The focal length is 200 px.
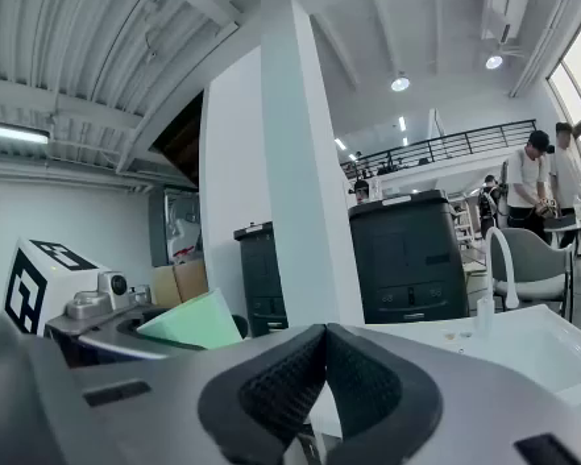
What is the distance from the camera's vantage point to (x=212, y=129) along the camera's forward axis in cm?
143.8

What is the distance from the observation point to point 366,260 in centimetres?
91.2

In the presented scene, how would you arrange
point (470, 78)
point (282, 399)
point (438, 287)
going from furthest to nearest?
point (470, 78) → point (438, 287) → point (282, 399)

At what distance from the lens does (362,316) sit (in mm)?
754

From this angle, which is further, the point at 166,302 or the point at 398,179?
the point at 398,179

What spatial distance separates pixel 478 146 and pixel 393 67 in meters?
3.363

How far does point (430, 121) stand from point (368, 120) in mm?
2058

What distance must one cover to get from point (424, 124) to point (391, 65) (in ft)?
7.465

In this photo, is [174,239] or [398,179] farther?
[398,179]

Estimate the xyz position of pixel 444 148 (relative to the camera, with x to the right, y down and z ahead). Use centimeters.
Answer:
(448.4, -252.2, 448.6)

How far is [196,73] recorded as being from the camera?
53.04 inches

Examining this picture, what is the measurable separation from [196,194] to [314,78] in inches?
75.70

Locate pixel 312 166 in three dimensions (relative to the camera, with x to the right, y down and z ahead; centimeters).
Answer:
(6.9, -21.4, 62.0)

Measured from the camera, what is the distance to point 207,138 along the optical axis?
1.410 metres

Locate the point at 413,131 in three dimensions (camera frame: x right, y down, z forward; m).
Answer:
(3.848, -3.301, 5.153)

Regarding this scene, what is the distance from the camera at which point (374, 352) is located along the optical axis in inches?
2.84

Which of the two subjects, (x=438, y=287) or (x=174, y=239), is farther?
(x=174, y=239)

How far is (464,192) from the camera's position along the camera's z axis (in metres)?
4.698

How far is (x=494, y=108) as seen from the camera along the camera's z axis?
10.802ft

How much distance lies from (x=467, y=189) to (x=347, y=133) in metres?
4.323

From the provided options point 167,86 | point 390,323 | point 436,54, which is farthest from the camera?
point 436,54

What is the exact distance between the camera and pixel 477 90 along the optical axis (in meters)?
3.429

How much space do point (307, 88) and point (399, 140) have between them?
21.346 feet
